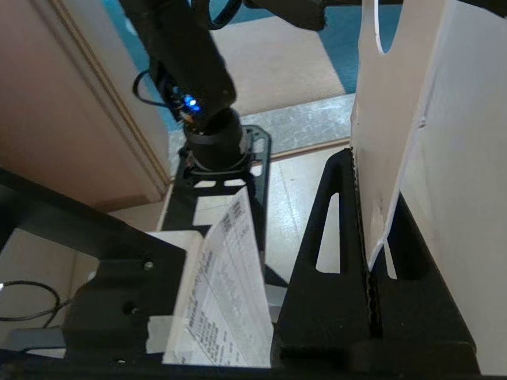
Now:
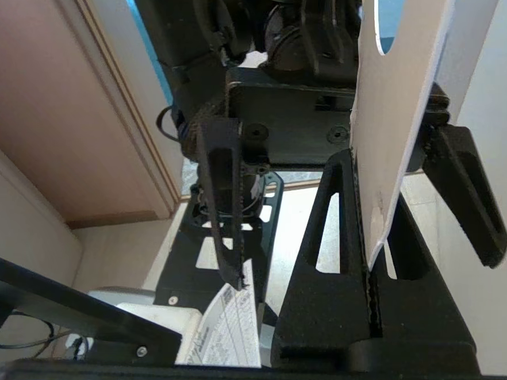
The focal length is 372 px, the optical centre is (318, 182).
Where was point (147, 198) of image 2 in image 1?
[137, 182]
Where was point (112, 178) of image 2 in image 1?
[99, 164]
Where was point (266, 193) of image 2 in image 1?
[255, 149]
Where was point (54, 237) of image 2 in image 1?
hidden
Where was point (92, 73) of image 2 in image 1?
[64, 54]
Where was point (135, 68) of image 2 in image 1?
[107, 48]
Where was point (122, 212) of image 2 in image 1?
[113, 199]
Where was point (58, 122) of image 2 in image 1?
[35, 110]
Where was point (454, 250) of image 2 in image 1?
[447, 198]
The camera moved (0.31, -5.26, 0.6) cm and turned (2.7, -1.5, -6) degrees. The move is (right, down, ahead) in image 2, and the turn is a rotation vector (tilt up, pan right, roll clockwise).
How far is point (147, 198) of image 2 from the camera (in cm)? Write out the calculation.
Match in image 1: (137, 182)
Lens distortion: small
With the camera's turn undone = (137, 182) rotated by (-2.7, 1.5, 6) degrees = (149, 181)
Parallax in y = 181 - 198 = -17 px
Pixels from centre = 181 - 182 = -1 px
Depth = (focal length * move down - pixels from centre * move ahead) / parallax = (372 * (-5.26) - (-1) * 0.6) / (-17) = (-1956.72 - (-0.6)) / (-17) = -1956.12 / (-17) = 115.1 cm
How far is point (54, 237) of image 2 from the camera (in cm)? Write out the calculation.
Match in image 1: hidden, so can't triangulate
Depth by eye ≈ 106.2 cm
